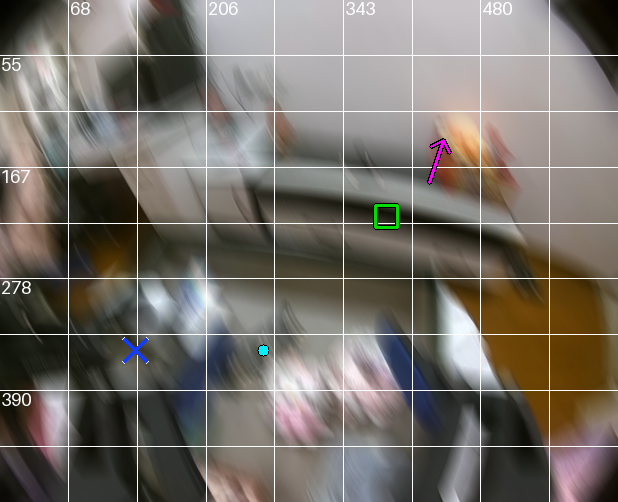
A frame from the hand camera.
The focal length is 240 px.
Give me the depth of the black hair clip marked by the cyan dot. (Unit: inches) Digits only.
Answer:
7.3
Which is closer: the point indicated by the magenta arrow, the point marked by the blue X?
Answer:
point marked by the blue X
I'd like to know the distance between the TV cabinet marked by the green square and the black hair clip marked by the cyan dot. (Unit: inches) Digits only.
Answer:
32.2
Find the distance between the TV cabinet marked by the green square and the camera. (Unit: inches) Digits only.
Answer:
34.5
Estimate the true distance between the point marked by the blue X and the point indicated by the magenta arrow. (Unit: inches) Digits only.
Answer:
43.3
